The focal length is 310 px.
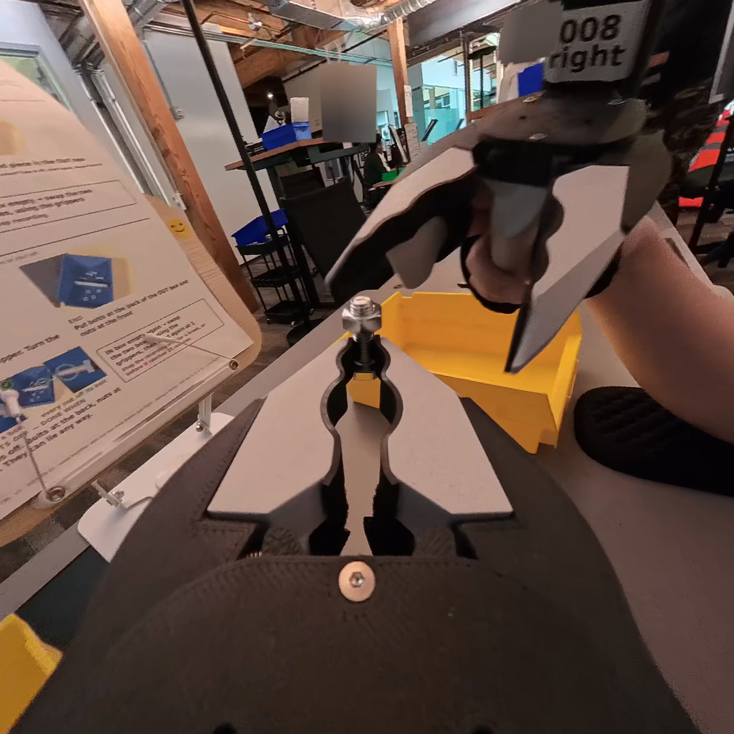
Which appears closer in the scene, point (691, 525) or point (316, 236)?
point (691, 525)

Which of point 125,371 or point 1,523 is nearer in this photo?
point 1,523

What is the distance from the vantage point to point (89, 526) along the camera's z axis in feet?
1.293

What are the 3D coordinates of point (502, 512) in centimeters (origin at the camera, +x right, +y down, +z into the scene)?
(2.8, 3.0, 6.4)

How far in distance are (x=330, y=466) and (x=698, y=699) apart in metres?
0.299

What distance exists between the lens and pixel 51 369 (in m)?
0.277

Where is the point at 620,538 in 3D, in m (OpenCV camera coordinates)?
(0.218, 0.147, 0.264)

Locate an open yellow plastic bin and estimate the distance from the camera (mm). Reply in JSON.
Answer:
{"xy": [476, 369], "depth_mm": 495}

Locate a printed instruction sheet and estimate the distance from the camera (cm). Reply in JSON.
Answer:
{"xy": [79, 317], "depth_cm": 29.6}

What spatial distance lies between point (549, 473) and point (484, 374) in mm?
183

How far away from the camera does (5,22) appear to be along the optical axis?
2.454 meters

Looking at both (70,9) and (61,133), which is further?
(70,9)

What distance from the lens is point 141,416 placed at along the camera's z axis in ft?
1.025

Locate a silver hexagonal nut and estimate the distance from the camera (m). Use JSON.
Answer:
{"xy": [359, 321], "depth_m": 0.124}

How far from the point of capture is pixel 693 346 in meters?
0.247

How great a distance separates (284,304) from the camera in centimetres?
284.9

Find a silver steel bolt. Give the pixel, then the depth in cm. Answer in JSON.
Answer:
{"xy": [363, 343], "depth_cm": 13.0}

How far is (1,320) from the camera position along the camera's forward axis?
0.260 metres

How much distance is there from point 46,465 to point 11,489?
24 mm

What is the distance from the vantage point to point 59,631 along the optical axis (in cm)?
30.0

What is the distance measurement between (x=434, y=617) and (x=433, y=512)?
0.81 inches
